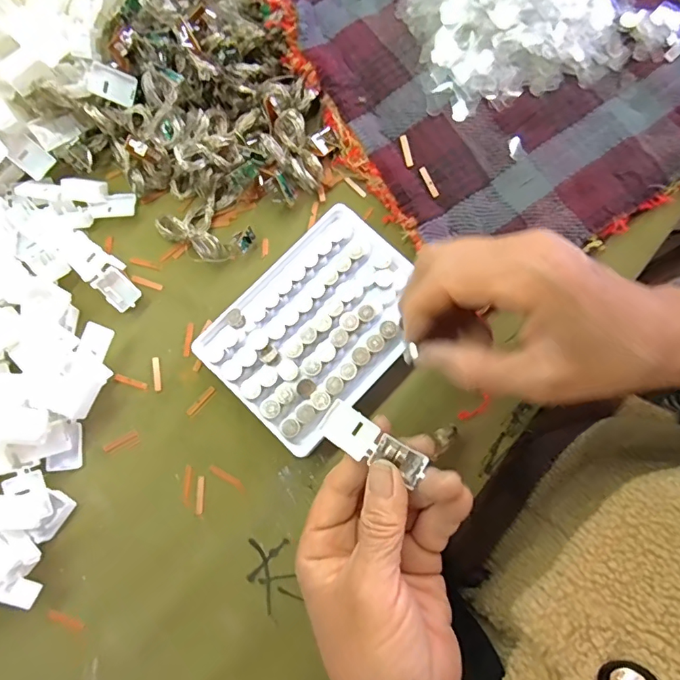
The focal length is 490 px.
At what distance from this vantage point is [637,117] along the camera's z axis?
0.328 meters

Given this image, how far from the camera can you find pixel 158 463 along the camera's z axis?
0.974ft

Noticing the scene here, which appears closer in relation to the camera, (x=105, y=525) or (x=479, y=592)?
(x=105, y=525)

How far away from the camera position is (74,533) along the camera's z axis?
0.288 metres

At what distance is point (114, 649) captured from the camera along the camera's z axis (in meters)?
0.274

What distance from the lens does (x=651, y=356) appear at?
211 millimetres

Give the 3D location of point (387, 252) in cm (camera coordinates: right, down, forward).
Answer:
(2.9, -5.4, 30.3)

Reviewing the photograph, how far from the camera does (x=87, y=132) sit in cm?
34.4

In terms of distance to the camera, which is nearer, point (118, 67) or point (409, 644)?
point (409, 644)

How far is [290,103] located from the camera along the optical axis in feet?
1.069

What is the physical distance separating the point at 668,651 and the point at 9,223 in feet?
1.388

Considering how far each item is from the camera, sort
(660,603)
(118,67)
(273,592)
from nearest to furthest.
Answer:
(660,603), (273,592), (118,67)

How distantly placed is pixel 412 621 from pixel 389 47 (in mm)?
350

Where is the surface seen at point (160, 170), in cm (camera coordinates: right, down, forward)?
(-12.3, -11.6, 33.8)

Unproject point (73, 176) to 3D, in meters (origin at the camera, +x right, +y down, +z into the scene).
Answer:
(-0.178, -0.109, 0.329)

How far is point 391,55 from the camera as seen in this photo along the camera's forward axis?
1.107ft

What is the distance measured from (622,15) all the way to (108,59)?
35.0cm

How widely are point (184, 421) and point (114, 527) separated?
0.237 ft

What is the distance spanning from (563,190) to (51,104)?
33.5 cm

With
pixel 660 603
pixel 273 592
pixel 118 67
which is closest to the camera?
pixel 660 603

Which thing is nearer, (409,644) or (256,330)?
(409,644)

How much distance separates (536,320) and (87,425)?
0.874 ft

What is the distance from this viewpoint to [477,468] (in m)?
0.294
